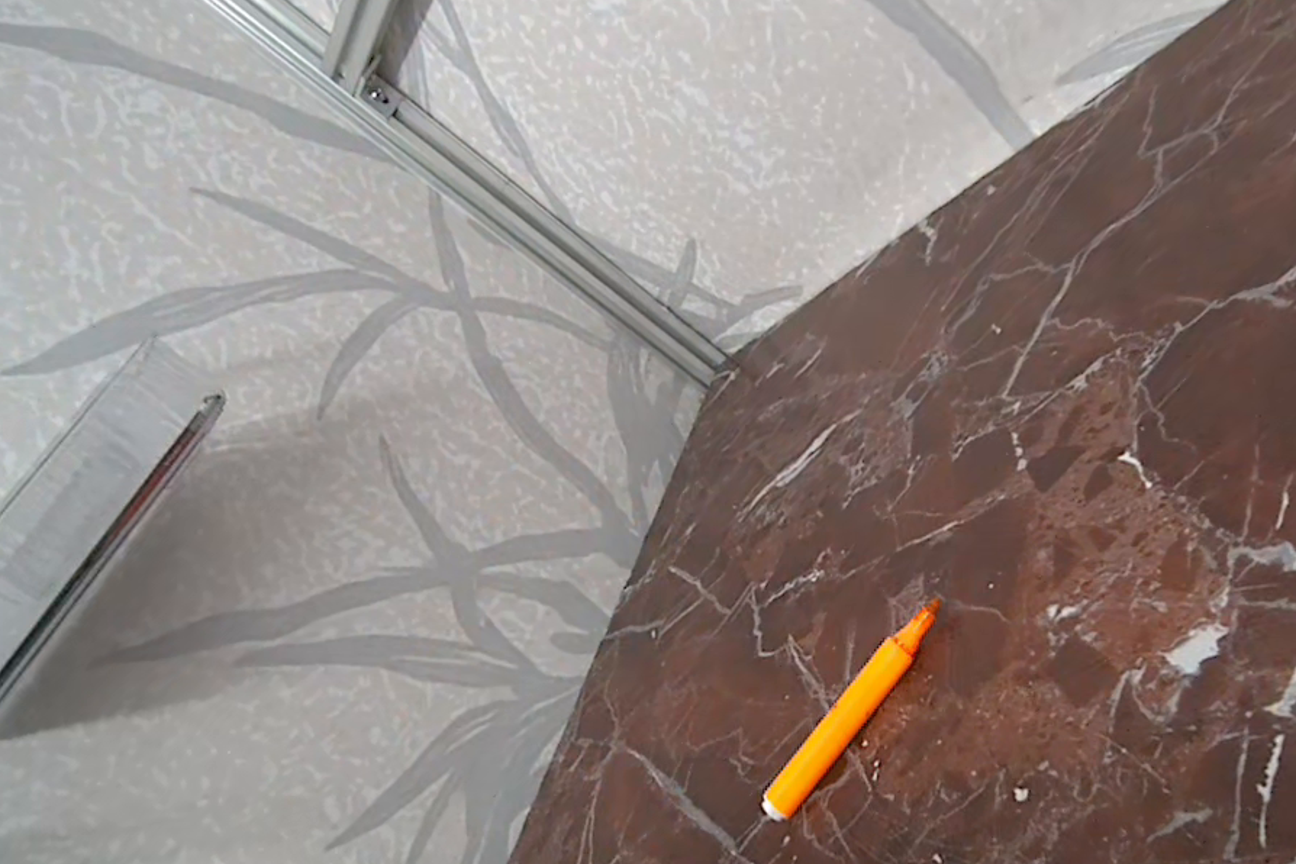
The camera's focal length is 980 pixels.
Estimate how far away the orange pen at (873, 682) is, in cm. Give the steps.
True size ~ 12.2 cm
Opposite edges: (769, 815), (938, 601)
Size in the image = sqrt((938 - 769)**2 + (815 - 601)**2) = 273 px
Depth = focal length * true size / size in the image = 980 * 12.2 / 273 = 43.8 cm
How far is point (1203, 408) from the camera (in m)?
0.380
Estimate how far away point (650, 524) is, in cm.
92.5
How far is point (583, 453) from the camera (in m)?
0.899
